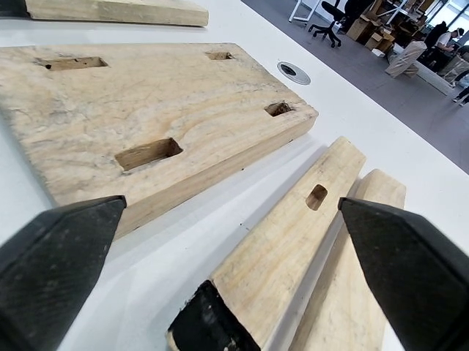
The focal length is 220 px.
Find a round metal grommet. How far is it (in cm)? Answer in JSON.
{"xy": [289, 69], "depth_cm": 34.4}
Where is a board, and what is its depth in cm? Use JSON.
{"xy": [238, 307], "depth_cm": 9.5}
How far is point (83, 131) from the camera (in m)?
0.12
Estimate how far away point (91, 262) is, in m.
0.07
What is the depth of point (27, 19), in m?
0.19
